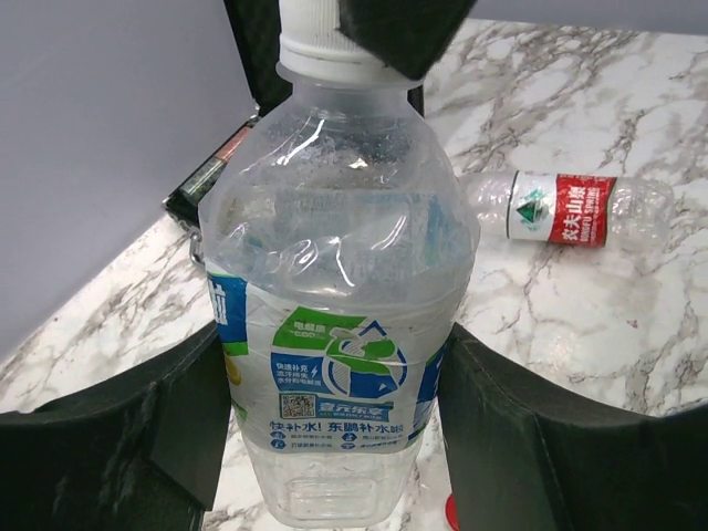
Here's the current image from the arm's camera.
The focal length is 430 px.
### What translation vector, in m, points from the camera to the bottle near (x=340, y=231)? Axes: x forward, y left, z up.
(0.096, 0.004, 0.009)

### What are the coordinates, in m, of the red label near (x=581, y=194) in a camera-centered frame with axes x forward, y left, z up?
(0.374, -0.195, 0.067)

